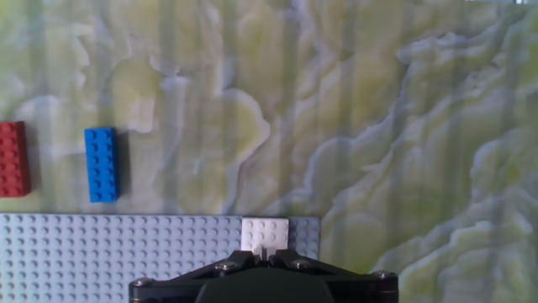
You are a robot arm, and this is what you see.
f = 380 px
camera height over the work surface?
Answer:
~10.1in.
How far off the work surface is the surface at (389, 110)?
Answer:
~0.0in.
